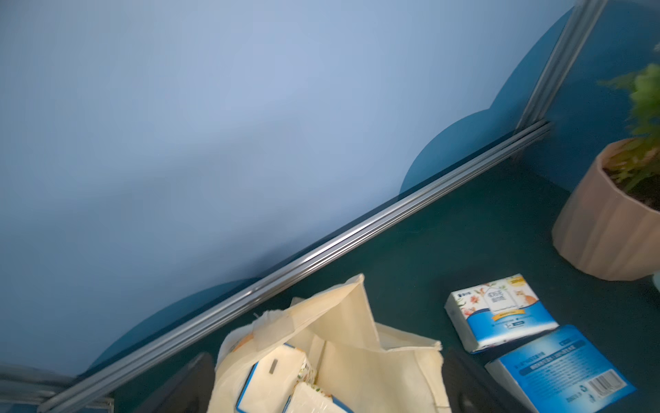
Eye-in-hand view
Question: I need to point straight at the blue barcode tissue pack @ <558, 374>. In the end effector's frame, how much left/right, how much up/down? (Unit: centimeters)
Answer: right by 33.0 centimeters and down by 24.5 centimeters

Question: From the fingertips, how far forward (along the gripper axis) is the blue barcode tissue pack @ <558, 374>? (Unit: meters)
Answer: 0.135 meters

